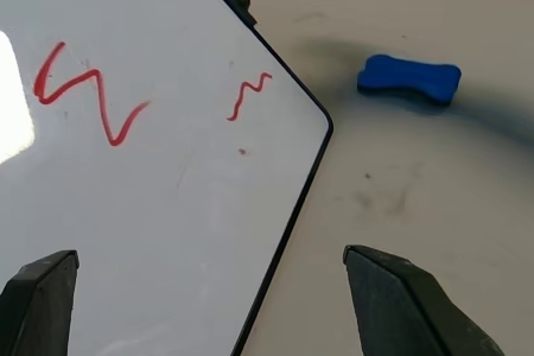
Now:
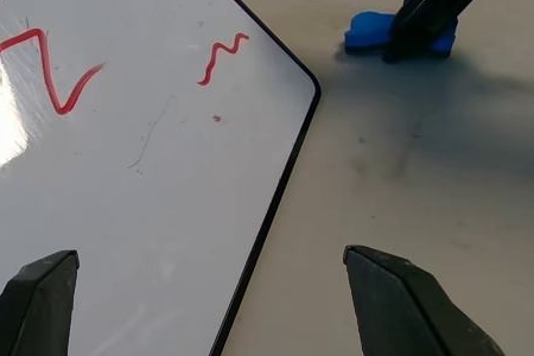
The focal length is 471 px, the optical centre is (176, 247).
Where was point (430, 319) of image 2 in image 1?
on the gripper
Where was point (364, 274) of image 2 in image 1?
on the gripper
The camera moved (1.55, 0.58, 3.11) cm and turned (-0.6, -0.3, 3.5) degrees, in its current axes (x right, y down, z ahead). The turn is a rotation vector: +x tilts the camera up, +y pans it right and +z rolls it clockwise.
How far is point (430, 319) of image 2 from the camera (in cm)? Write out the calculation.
Match in image 1: it moves with the camera, so can't triangulate
Depth ≈ 8.3 cm
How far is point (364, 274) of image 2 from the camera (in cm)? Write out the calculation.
Match in image 1: it moves with the camera, so can't triangulate
Depth ≈ 10.9 cm
